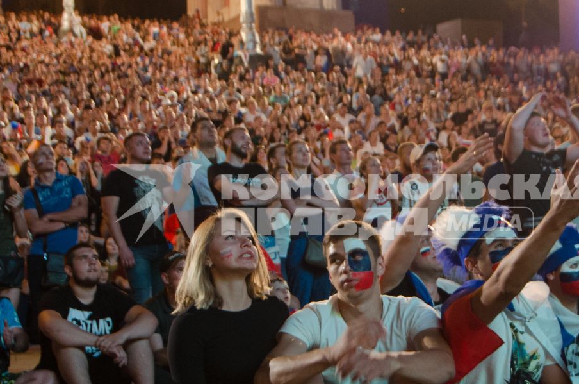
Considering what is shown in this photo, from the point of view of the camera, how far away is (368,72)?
24345 millimetres

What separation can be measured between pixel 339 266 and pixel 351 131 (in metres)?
12.0

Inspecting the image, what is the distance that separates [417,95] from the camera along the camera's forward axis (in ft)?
75.1

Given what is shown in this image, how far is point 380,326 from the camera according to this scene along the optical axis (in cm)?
361

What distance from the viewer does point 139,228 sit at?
309 inches

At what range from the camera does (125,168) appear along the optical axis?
316 inches

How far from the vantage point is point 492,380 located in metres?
3.99

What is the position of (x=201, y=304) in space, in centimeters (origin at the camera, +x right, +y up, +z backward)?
(-36, -46, -417)

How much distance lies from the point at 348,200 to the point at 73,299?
2786 mm

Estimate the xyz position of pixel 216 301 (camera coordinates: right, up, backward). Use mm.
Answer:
(-302, -453, -4209)

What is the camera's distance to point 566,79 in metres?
29.6

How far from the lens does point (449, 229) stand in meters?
5.55

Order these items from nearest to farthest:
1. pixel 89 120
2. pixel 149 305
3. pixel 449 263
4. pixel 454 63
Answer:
pixel 449 263 < pixel 149 305 < pixel 89 120 < pixel 454 63

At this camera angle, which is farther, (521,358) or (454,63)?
(454,63)

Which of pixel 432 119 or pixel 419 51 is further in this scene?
pixel 419 51

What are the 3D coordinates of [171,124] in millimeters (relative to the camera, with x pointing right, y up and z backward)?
(-1396, 809, -12211)

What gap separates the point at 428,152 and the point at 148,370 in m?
2.79

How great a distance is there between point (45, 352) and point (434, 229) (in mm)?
2675

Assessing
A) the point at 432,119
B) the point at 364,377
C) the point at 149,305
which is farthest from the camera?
the point at 432,119

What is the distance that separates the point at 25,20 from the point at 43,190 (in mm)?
18293

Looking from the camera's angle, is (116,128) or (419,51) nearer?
(116,128)

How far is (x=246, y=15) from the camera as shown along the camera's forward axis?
25.3 metres

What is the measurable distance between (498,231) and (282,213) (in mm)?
2997
